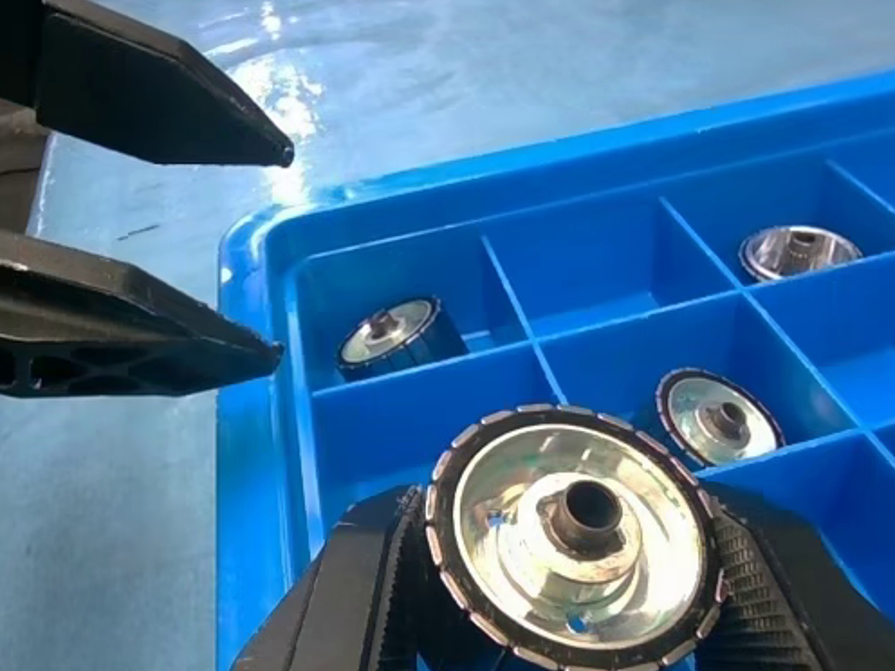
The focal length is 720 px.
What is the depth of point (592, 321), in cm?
23.3
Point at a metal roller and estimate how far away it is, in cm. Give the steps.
Pixel: (572, 572)
Opposite edges: (427, 564), (721, 577)
Apparent span = √((721 − 427)² + (577 − 564)²) = 294 px
Real span ≈ 3.4 cm
Depth = focal length × real span ÷ apparent span = 720 × 3.4 ÷ 294 = 8.3 cm
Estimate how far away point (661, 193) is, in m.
0.221
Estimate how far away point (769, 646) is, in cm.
7.0
